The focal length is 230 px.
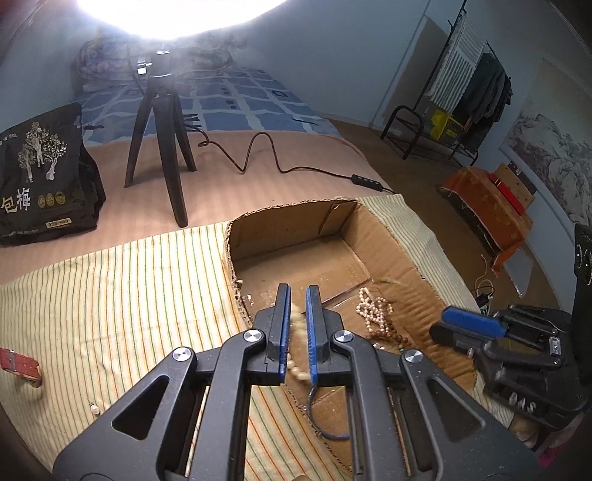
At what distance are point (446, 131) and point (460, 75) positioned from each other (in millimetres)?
579

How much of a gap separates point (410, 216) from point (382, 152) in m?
1.325

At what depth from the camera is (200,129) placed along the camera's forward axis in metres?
0.431

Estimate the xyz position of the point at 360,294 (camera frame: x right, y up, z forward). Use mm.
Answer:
(73, -69, 245)

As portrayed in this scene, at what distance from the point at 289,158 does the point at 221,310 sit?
1.019 ft

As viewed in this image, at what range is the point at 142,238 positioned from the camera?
0.695 feet

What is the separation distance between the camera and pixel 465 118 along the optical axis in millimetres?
1602

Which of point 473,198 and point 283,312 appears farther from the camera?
point 473,198

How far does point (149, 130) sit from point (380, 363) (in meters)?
0.551

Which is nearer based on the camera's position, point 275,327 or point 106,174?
point 275,327

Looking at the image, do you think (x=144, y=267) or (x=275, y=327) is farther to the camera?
(x=144, y=267)

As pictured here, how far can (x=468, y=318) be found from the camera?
125 mm

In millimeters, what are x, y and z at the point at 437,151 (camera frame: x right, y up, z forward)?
(1675, 972, 2213)

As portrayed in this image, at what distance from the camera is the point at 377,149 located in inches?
60.88

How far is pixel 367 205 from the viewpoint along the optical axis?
0.377 m

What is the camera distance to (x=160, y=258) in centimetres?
20.8

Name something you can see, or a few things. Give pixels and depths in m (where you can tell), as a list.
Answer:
- small bead [95,408]
- cloth [111,296]: 0.161 m
- red strap [20,366]
- ring-light tripod [163,148]
- small pearl strand [374,309]

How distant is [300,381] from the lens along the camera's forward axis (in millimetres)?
169
